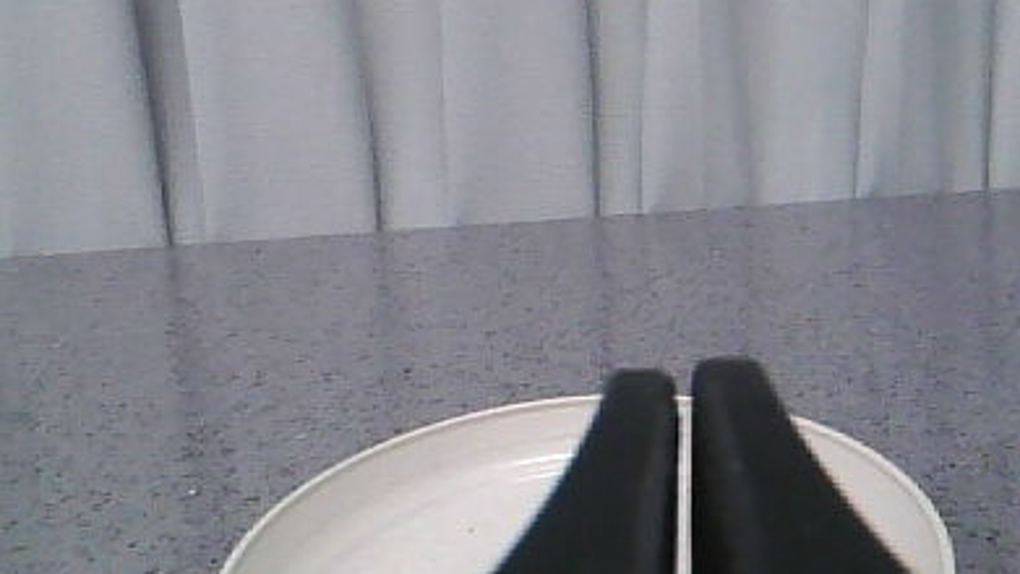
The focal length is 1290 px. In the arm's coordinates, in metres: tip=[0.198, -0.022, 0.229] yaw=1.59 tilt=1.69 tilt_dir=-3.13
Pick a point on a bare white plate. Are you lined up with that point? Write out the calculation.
Bare white plate: at (361, 562)
Going straight down, the gripper lands: below the picture
Offset right in the picture: about -0.092 m
Offset up in the picture: about 0.227 m
Picture right, in the arm's axes = (cos(yaw), sin(yaw)) = (cos(1.59), sin(1.59)) = (-0.019, 1.000)
Picture up, in the arm's axes = (-sin(yaw), cos(yaw)) = (-1.000, -0.019)
Move = offset right * picture right + offset up * picture up = -0.092 * (-0.019, 1.000) + 0.227 * (-1.000, -0.019) = (-0.225, -0.096) m
Goal = tip + move = (0.198, -0.022) + (-0.225, -0.096) = (-0.027, -0.118) m
Length of the move = sqrt((-0.225)^2 + (-0.096)^2) = 0.245 m
Lined up (within 0.02 m)? 0.245 >= 0.02, so no
